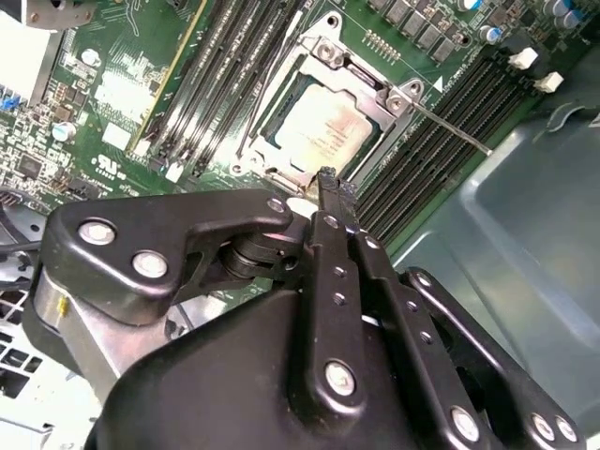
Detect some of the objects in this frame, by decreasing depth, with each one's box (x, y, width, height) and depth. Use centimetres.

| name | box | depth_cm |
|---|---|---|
| black memory slot | [373, 83, 147, 156] | 21.6 |
| black memory slot | [359, 72, 145, 151] | 21.1 |
| black memory slot | [357, 57, 134, 160] | 21.0 |
| metal CPU socket | [275, 84, 98, 89] | 20.1 |
| blue silver capacitor | [52, 122, 25, 20] | 20.1 |
| black memory slot | [194, 1, 109, 175] | 20.1 |
| black memory slot | [188, 1, 93, 149] | 18.1 |
| blue silver capacitor | [479, 25, 23, 20] | 18.0 |
| black memory slot | [154, 0, 87, 145] | 17.8 |
| blue silver capacitor | [554, 9, 30, 21] | 17.6 |
| green motherboard | [0, 0, 598, 251] | 16.8 |

